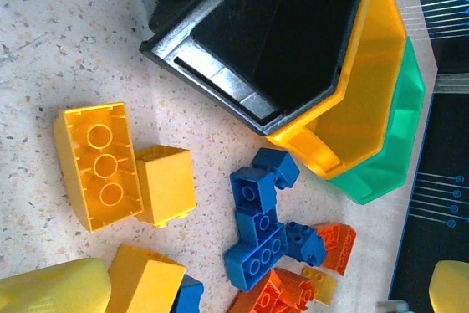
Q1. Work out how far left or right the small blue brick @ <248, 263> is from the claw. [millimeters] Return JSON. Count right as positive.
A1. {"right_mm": -17}

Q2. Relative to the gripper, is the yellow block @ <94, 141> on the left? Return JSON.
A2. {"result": true}

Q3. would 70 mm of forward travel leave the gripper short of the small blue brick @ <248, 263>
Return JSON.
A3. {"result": true}

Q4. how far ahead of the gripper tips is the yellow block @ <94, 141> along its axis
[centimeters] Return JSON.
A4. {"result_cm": 8.3}

